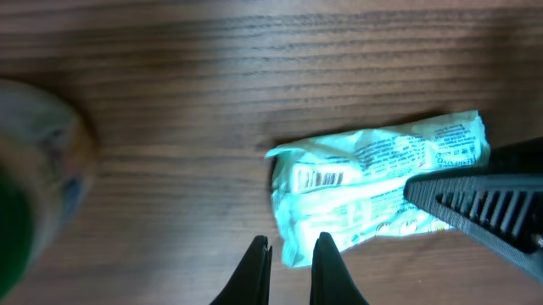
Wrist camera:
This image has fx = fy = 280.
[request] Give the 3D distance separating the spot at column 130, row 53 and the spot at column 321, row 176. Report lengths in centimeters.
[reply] I'd say 11.1 cm.
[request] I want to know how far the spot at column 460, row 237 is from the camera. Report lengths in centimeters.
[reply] That's 22.4 cm.
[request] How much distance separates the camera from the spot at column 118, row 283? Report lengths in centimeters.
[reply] It's about 16.6 cm away.
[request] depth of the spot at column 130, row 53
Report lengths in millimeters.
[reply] Close to 127 mm.
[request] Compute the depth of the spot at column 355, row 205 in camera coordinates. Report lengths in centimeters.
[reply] Its depth is about 15.4 cm.
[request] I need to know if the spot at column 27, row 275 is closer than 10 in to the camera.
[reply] Yes
